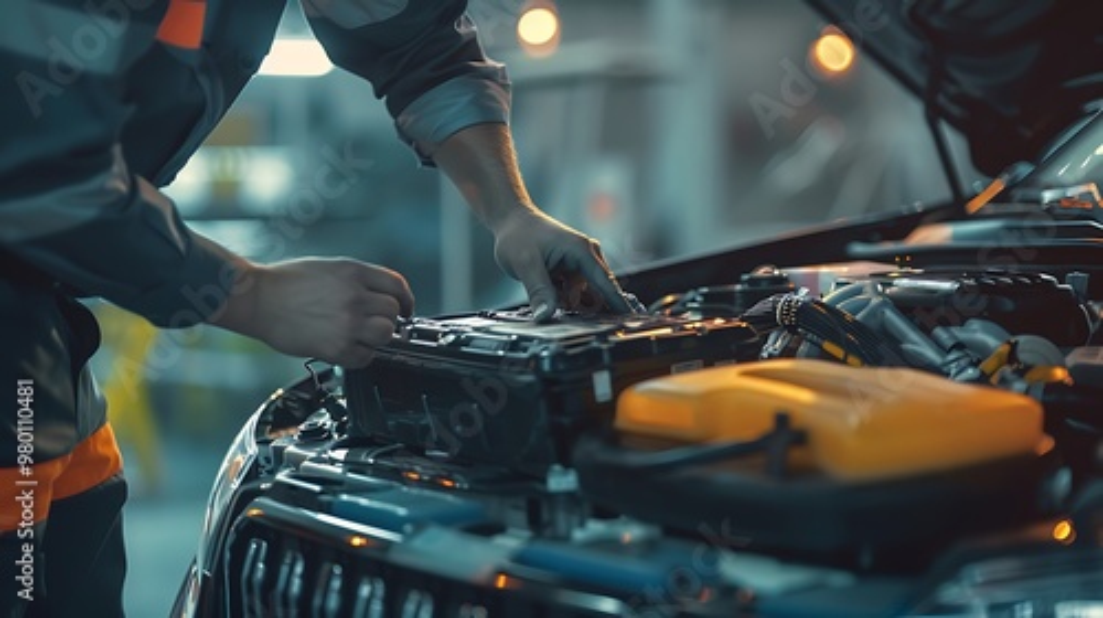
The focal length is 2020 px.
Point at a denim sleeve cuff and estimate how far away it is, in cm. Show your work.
Location: (455, 109)
Edge pixels: (402, 140), (508, 80)
Apparent size = √((508 - 402)² + (140 - 80)²) = 122 px
Physical size ≈ 11.7 cm
Distance = focal length · physical size / apparent size = 2020 · 11.7 / 122 = 193.7 cm
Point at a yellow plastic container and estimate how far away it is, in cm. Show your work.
Location: (841, 416)
Edge pixels: (620, 398), (1048, 438)
Apparent size = √((1048 - 620)² + (438 - 398)²) = 430 px
Physical size ≈ 30.9 cm
Distance = focal length · physical size / apparent size = 2020 · 30.9 / 430 = 145.2 cm
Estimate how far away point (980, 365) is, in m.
1.700
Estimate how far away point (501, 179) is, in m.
1.922
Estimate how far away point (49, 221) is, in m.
1.537
